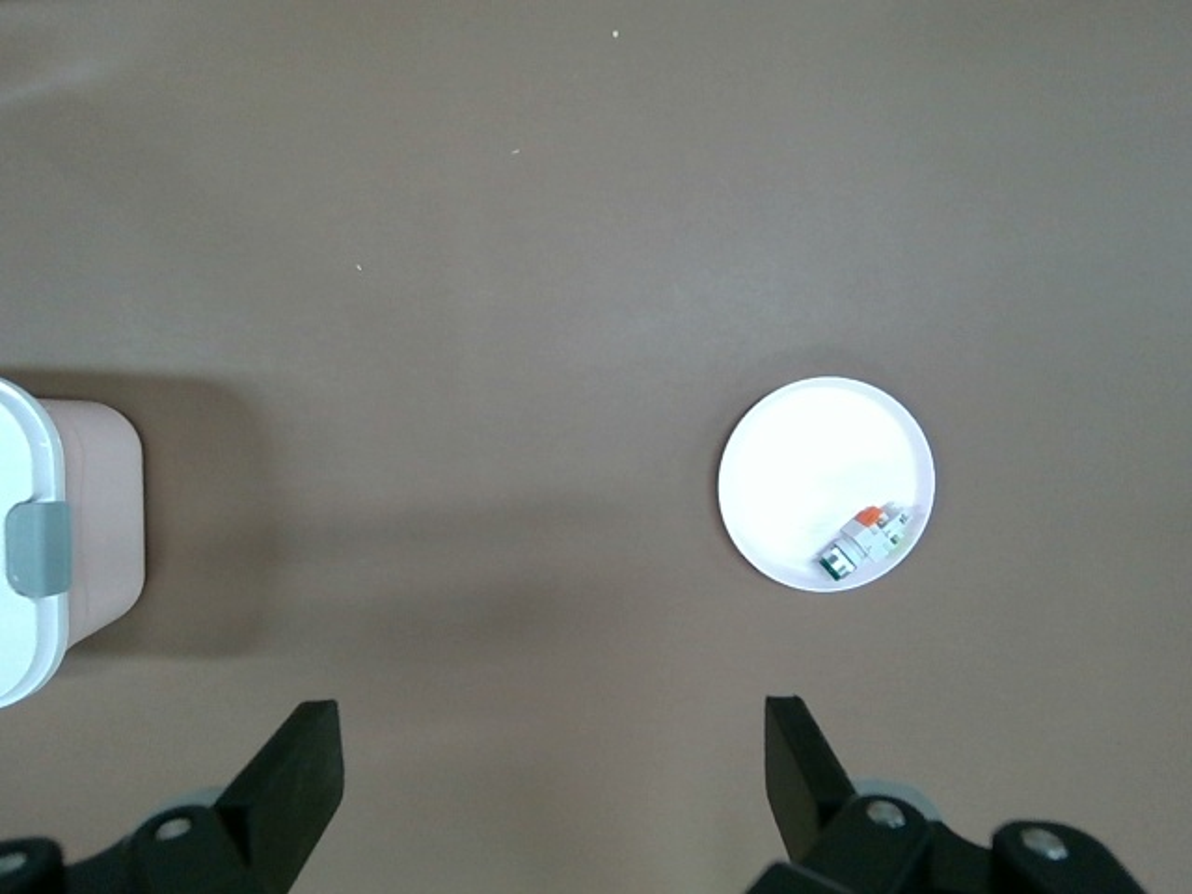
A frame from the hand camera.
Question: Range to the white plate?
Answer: 624 millimetres

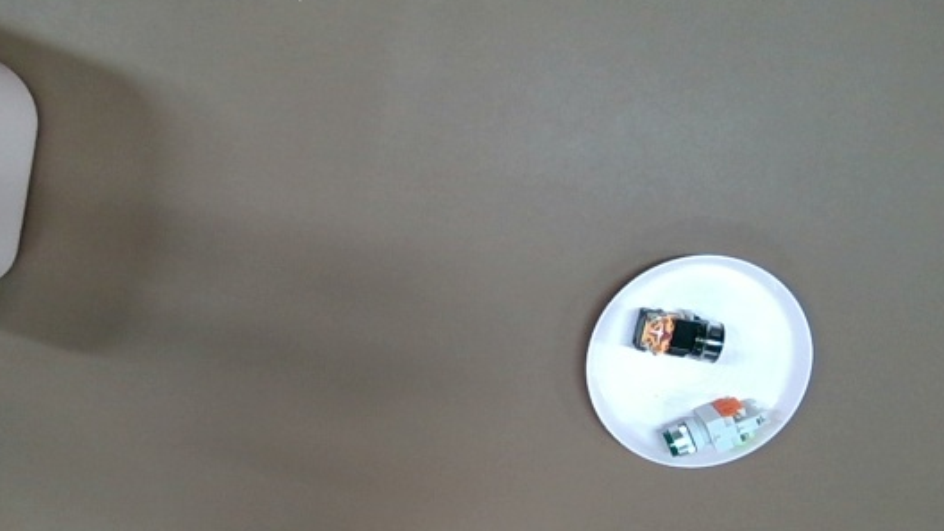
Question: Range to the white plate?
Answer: 604 millimetres

